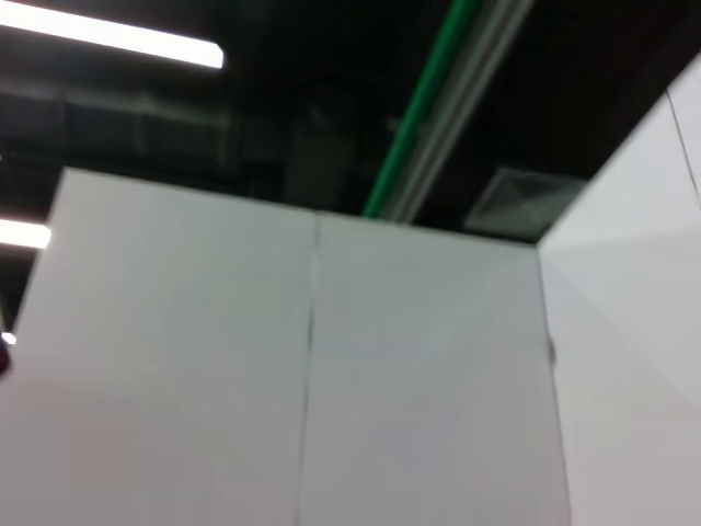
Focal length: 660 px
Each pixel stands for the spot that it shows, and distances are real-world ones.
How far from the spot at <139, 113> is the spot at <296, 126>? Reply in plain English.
I'd say 67 cm.
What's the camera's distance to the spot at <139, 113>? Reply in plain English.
It's about 286 cm away.
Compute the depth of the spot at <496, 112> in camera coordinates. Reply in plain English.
Its depth is about 281 cm.
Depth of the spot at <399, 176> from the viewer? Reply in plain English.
I'd say 298 cm.
